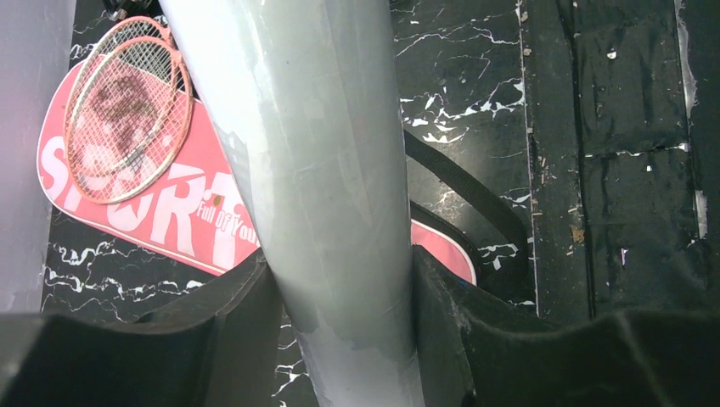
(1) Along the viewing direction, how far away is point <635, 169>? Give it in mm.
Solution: 261mm
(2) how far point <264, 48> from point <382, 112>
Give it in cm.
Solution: 3.2cm
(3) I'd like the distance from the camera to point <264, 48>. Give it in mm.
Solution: 78mm
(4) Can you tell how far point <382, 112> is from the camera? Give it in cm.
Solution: 9.4cm
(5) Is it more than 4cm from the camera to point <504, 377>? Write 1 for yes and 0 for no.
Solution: 1
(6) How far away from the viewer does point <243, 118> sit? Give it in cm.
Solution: 8.7cm
